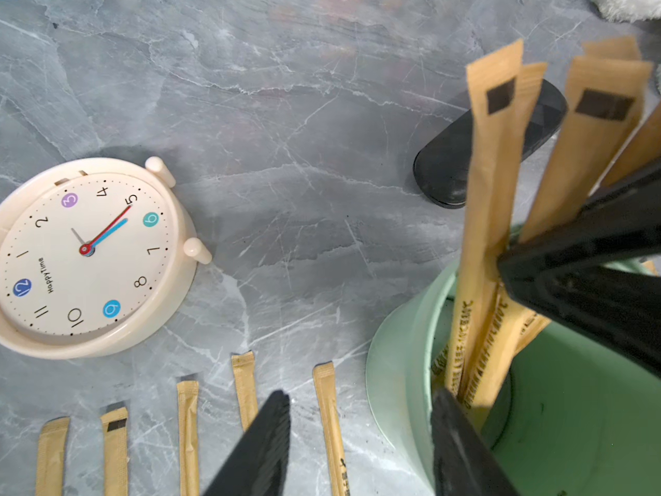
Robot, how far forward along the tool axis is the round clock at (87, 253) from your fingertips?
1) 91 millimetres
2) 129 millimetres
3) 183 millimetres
2) 129 millimetres
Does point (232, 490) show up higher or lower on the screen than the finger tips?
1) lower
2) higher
1) lower
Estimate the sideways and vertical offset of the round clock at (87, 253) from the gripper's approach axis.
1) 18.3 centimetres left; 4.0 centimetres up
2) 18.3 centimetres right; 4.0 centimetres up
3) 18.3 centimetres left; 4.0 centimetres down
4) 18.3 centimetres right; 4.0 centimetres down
3) 18.3 centimetres left; 4.0 centimetres down
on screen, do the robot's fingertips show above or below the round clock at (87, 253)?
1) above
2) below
2) below
